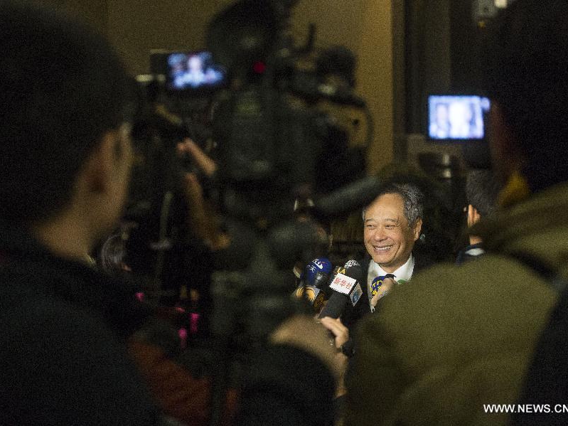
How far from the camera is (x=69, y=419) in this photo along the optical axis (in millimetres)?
784

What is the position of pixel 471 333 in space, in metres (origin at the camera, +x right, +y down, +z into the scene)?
(0.22, 0.14, 0.94)

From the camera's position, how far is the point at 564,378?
89 centimetres

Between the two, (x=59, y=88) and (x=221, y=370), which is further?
(x=221, y=370)

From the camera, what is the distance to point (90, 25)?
3.15 feet

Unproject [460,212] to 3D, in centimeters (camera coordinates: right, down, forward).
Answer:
(73, 0, 334)

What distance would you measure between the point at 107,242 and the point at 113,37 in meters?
4.02

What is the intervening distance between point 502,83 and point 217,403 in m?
0.61

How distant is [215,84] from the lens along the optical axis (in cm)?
131

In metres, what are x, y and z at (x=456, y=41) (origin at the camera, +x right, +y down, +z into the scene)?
(1.55, -1.54, 7.28)

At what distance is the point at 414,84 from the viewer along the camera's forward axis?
731 cm

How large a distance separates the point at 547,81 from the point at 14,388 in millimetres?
719

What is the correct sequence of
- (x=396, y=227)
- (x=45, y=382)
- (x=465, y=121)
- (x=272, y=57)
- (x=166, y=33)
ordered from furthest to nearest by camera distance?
(x=166, y=33)
(x=465, y=121)
(x=396, y=227)
(x=272, y=57)
(x=45, y=382)

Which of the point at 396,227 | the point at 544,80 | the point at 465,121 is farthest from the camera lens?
the point at 465,121

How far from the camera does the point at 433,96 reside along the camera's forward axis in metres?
6.29

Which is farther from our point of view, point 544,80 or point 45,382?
point 544,80

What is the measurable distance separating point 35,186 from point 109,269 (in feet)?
5.71

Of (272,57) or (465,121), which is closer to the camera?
(272,57)

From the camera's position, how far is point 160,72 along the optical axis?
6.45 ft

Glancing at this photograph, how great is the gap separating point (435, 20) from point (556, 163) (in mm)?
6542

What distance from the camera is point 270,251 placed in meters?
1.13

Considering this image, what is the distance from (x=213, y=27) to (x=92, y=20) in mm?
5096

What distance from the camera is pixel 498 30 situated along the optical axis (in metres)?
1.06
